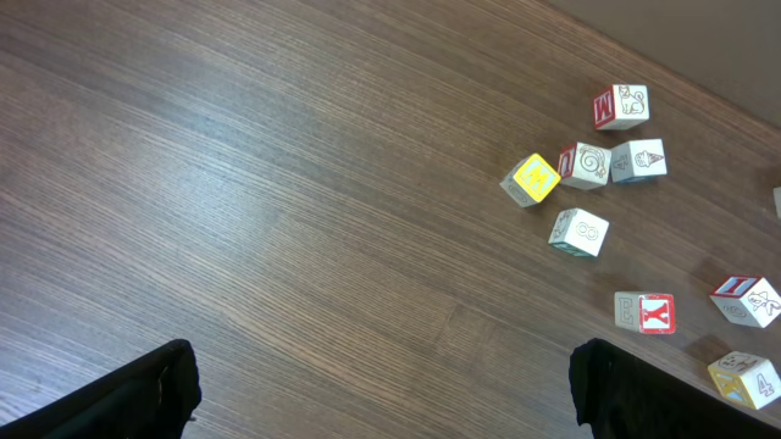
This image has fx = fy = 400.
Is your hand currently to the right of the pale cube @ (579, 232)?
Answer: no
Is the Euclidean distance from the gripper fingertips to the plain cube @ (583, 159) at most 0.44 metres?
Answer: yes
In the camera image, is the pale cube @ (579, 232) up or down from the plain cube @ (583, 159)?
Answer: down
